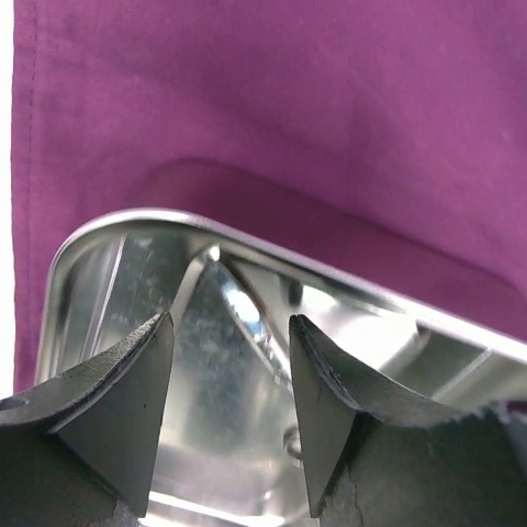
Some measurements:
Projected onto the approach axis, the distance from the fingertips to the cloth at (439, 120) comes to 2.0 cm.
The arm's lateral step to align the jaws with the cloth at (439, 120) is 5.5 cm right.
